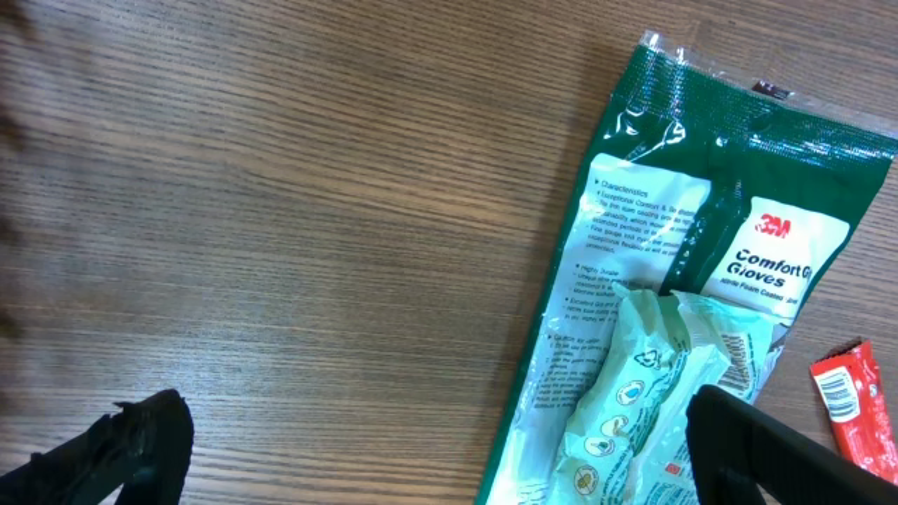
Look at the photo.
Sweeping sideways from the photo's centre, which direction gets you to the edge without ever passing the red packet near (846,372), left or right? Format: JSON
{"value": "left"}

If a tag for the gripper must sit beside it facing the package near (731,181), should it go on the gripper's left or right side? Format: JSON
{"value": "right"}

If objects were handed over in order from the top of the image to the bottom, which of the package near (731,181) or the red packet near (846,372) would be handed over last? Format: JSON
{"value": "the red packet"}

